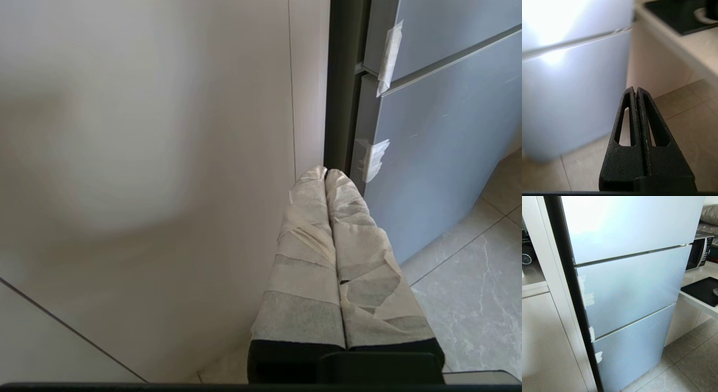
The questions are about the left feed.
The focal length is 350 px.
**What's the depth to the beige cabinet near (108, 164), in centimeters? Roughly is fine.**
46 centimeters

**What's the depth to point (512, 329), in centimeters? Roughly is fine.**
103 centimeters

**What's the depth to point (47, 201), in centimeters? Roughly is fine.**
45 centimeters

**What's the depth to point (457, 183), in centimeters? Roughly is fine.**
97 centimeters

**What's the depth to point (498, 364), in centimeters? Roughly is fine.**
96 centimeters

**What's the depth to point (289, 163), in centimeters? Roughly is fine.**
65 centimeters

